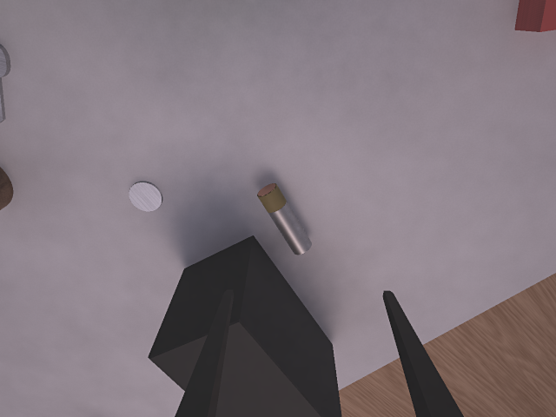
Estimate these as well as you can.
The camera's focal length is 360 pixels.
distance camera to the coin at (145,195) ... 9.2 inches
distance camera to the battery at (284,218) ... 8.8 inches
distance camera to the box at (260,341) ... 7.4 inches
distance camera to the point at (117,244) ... 10.0 inches
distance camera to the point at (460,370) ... 50.6 inches
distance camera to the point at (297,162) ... 8.7 inches
